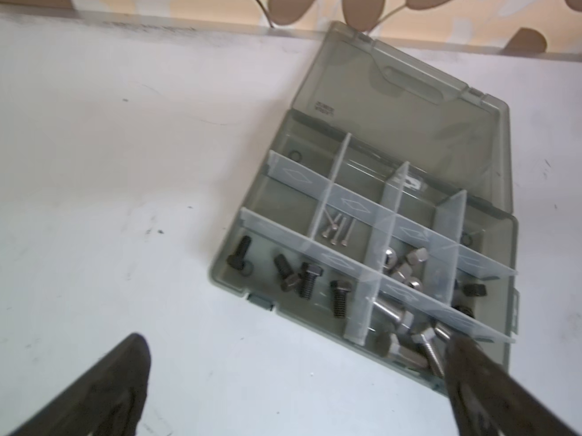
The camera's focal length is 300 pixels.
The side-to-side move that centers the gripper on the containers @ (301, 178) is 0.8cm to the right.
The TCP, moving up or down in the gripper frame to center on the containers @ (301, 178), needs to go 5.4cm down.
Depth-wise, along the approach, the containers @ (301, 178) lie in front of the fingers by 23.3cm.
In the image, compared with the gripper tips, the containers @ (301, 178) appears higher.
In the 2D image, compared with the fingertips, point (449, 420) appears lower.
